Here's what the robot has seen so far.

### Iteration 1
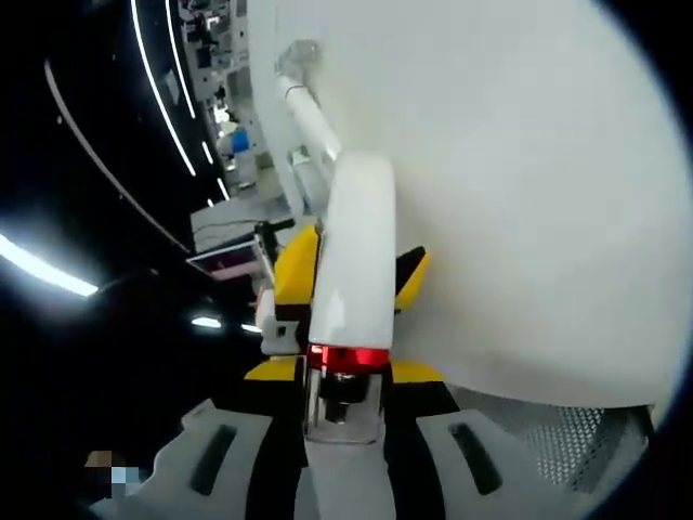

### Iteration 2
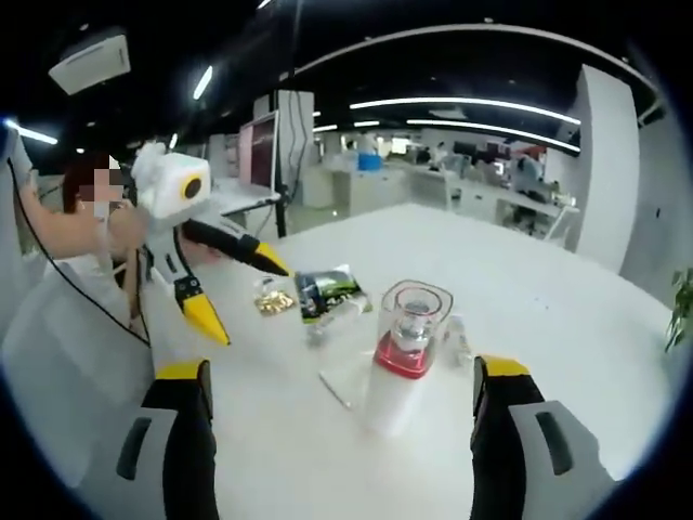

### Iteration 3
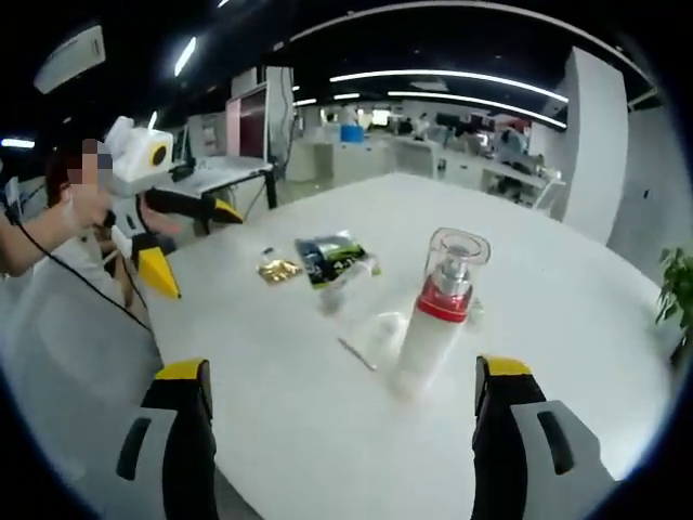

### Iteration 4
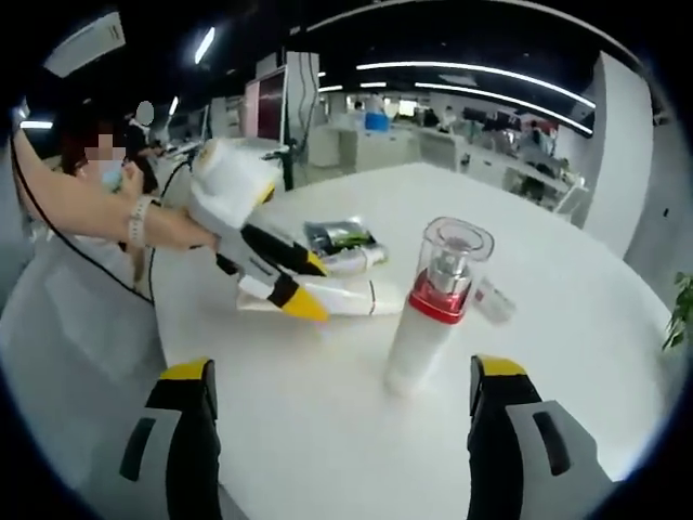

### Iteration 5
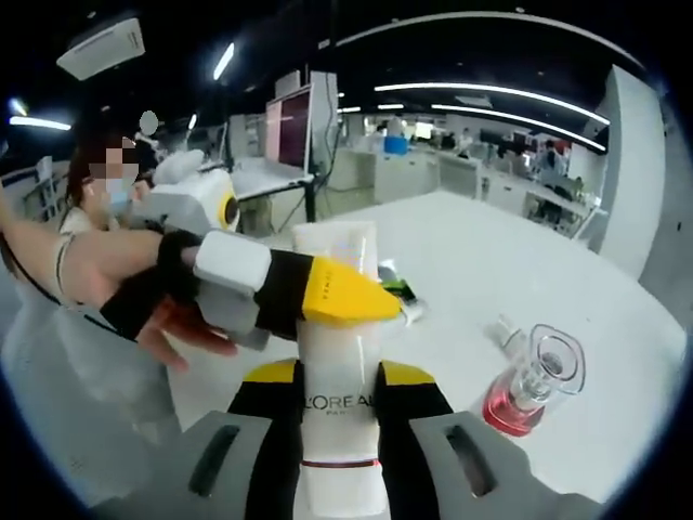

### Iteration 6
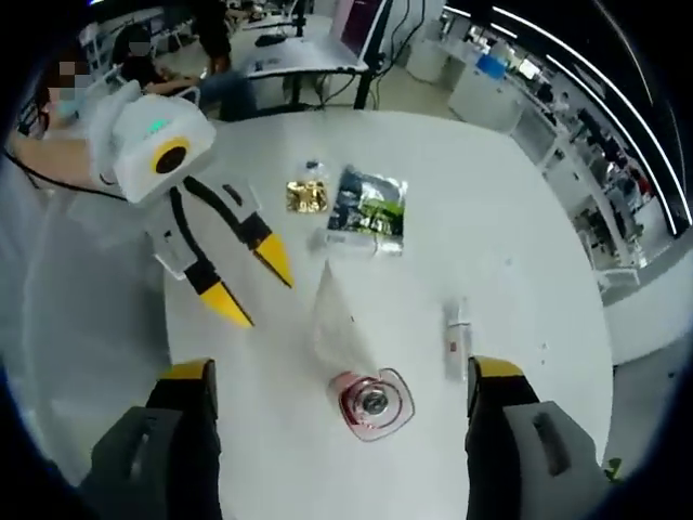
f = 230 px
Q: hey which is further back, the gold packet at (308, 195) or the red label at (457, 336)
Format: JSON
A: {"result": "gold packet"}
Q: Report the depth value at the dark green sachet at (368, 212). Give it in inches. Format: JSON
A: {"result_in": 14.2}
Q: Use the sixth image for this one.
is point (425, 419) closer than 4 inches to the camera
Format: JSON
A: {"result": false}
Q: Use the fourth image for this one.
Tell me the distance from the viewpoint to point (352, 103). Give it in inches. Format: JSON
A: {"result_in": 168.0}
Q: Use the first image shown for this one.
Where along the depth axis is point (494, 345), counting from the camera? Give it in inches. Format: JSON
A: {"result_in": 4.2}
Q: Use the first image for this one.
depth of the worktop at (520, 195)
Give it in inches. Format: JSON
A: {"result_in": 2.8}
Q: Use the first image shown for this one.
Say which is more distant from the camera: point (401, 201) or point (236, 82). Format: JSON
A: {"result": "point (236, 82)"}
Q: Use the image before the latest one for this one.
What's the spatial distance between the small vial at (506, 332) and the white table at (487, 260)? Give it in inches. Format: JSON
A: {"result_in": 10.2}
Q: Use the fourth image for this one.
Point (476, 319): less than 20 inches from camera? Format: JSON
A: {"result": true}
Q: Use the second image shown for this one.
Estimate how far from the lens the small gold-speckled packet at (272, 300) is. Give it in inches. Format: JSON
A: {"result_in": 15.5}
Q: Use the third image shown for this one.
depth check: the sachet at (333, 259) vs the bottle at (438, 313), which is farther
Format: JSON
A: {"result": "sachet"}
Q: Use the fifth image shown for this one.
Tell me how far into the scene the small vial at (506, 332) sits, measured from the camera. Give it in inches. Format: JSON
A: {"result_in": 9.7}
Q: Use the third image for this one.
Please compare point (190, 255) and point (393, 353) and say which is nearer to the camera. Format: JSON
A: {"result": "point (393, 353)"}
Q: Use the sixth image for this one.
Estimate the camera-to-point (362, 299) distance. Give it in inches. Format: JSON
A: {"result_in": 11.9}
